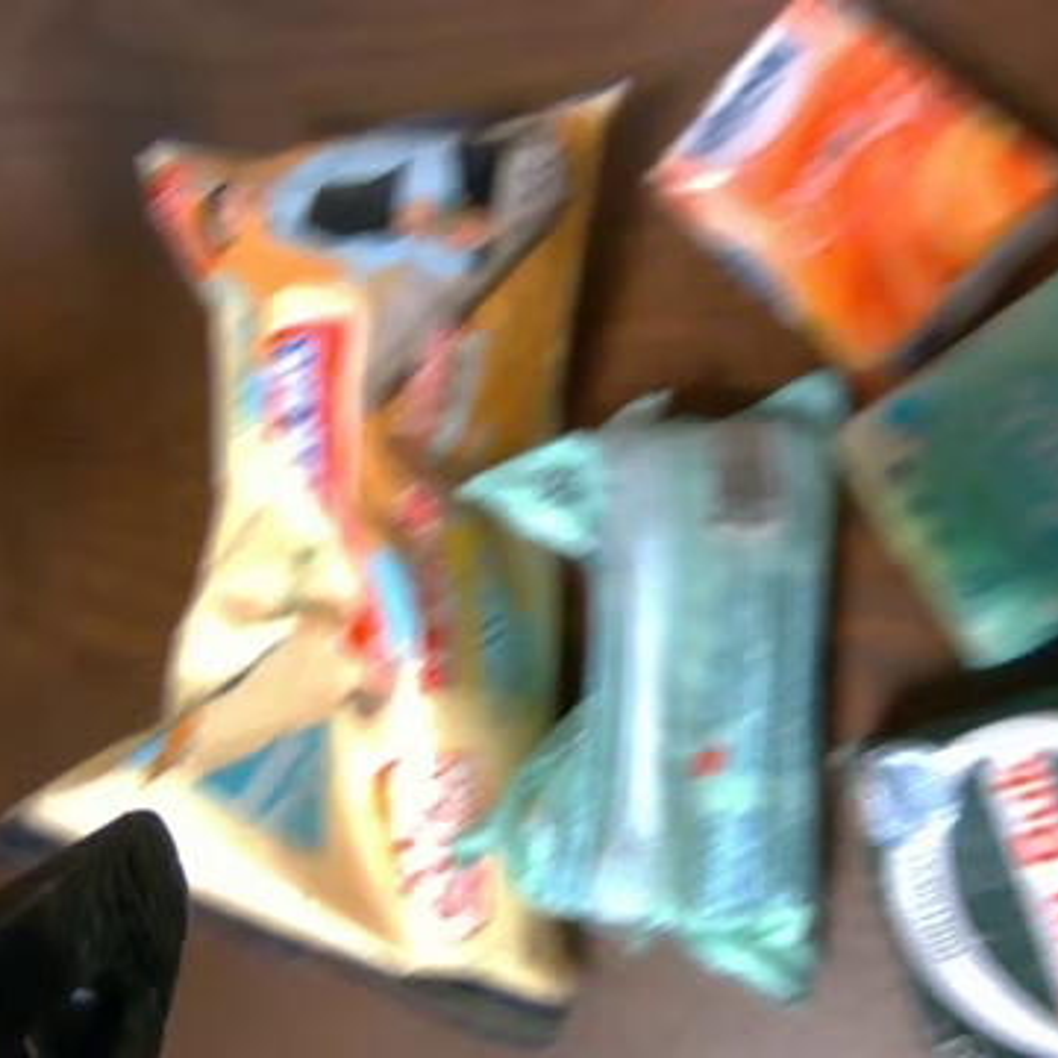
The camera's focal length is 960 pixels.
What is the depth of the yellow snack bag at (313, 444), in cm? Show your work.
Physical size: about 17.7 cm
Edge pixels: (287, 938), (329, 143)
Size in pixels = sqrt((329 - 287)^2 + (938 - 143)^2) = 796 px
Distance = focal length * physical size / size in pixels = 960 * 17.7 / 796 = 21.3 cm
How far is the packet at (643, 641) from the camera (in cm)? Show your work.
Physical size: about 10.7 cm
Edge pixels: (629, 929), (655, 397)
Size in pixels = sqrt((655 - 629)^2 + (929 - 397)^2) = 533 px
Distance = focal length * physical size / size in pixels = 960 * 10.7 / 533 = 19.3 cm
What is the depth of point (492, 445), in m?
0.208
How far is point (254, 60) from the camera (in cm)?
32.4
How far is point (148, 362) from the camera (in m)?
0.321
